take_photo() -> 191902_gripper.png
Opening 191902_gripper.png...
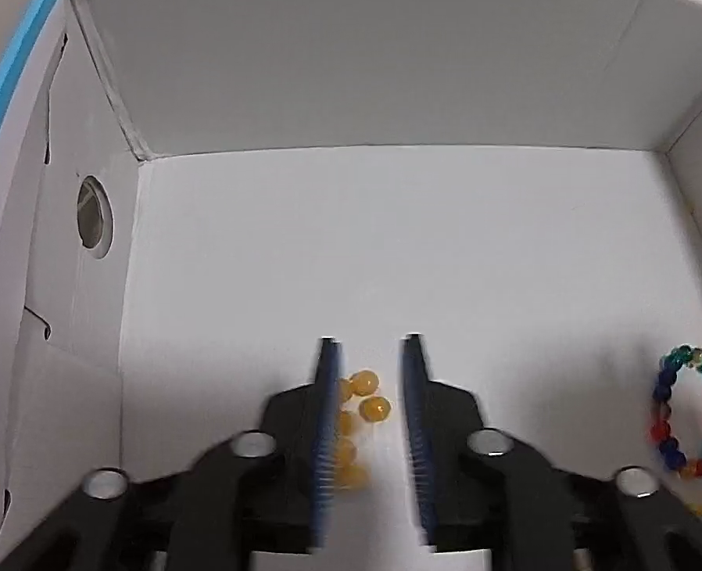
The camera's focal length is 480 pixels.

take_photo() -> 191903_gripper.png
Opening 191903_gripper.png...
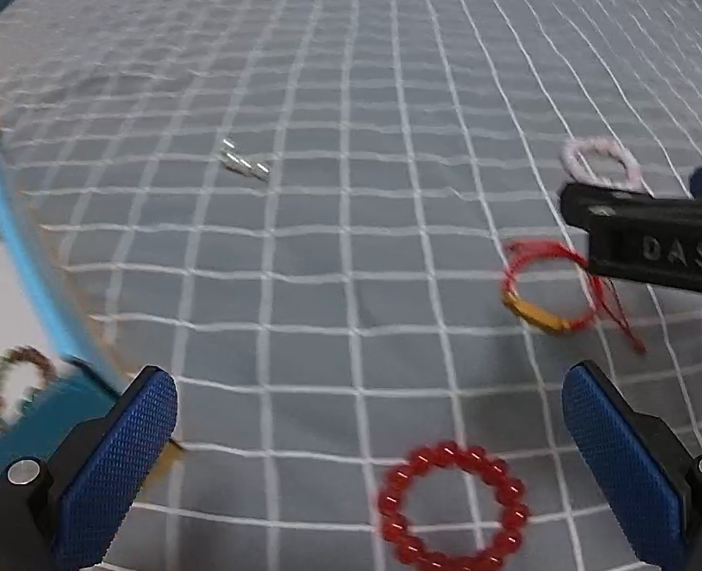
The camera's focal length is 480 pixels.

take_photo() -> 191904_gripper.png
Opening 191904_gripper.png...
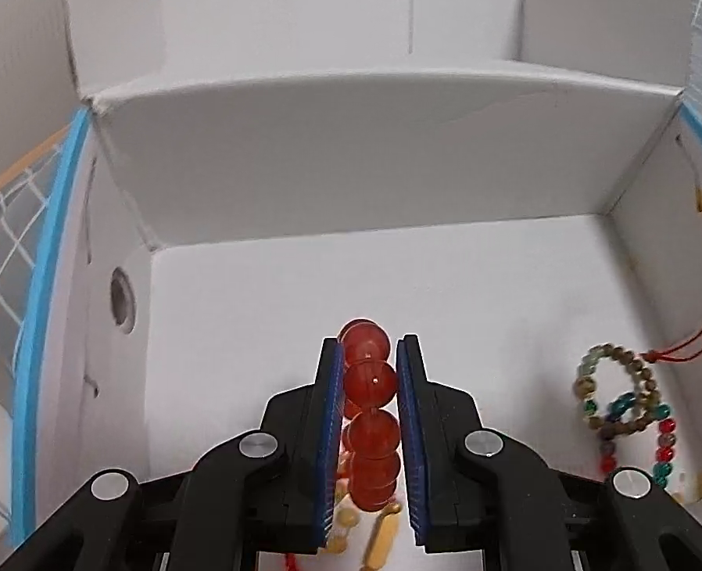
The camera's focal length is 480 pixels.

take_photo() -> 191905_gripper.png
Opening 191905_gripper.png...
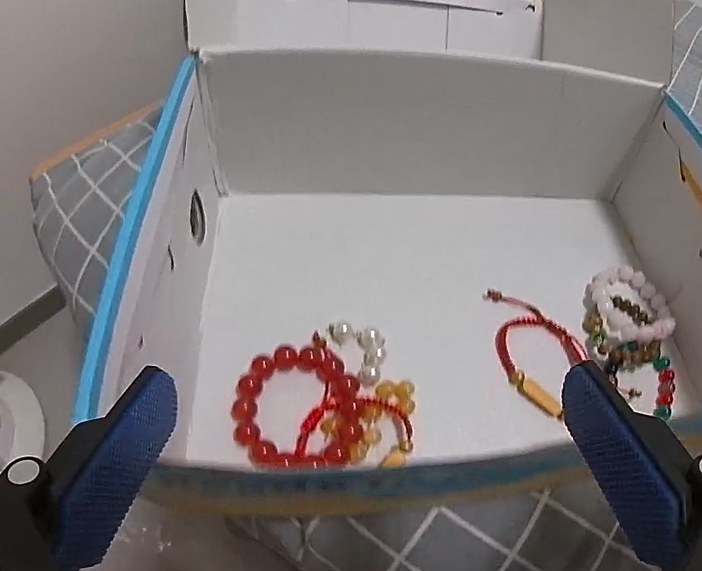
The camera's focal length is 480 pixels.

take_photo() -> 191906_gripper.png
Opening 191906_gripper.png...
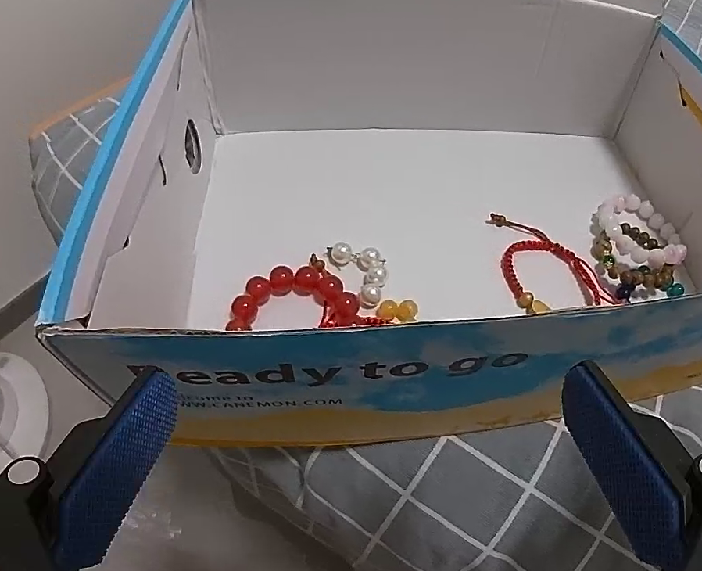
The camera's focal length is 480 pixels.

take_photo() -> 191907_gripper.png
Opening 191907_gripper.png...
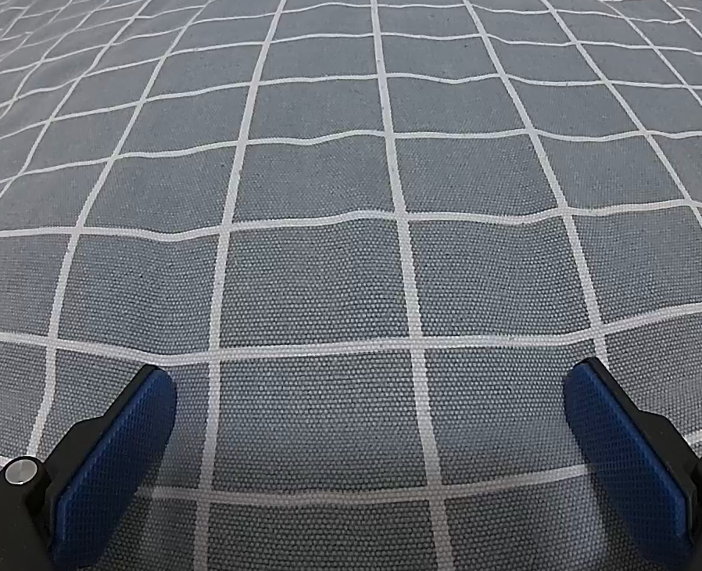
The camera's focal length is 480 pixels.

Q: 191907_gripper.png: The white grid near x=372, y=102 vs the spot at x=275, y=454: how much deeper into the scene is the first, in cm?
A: 6.8
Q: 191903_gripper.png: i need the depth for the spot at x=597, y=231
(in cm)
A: 12.9
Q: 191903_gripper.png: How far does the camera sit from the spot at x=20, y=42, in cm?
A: 53.4
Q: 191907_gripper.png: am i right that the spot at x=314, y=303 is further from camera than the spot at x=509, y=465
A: Yes
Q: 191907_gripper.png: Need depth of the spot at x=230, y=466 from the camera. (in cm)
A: 9.5
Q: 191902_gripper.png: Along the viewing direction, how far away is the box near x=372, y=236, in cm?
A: 22.5
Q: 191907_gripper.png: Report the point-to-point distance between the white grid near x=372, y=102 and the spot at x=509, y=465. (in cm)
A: 12.9
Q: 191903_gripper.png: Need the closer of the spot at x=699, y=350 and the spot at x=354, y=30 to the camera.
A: spot at x=699, y=350
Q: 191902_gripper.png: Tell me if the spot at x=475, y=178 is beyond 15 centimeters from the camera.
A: Yes
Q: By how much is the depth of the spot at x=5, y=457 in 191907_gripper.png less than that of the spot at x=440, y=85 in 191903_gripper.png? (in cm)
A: 32.5
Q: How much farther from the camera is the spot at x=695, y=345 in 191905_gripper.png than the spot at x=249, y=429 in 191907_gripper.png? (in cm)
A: 17.2
